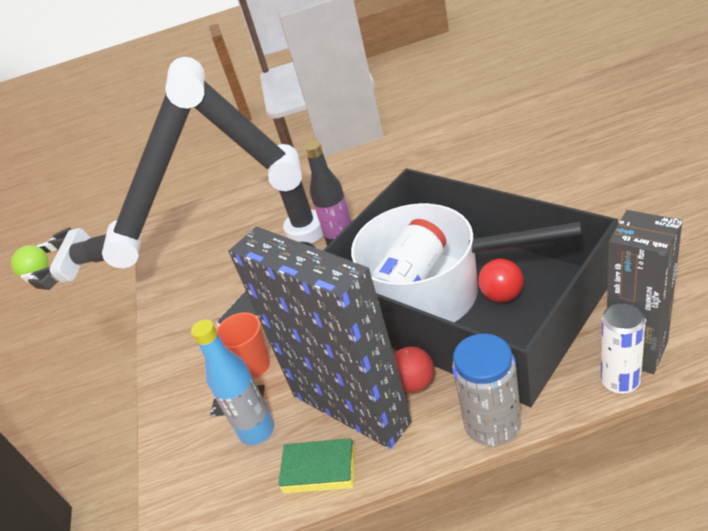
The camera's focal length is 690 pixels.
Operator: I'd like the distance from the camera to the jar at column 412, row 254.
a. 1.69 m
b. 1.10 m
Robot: b
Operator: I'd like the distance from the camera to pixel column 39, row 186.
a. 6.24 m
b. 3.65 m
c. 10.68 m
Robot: b
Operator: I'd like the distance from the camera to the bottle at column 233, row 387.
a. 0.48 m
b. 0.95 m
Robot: b
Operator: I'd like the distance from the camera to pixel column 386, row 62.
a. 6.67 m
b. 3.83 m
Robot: b
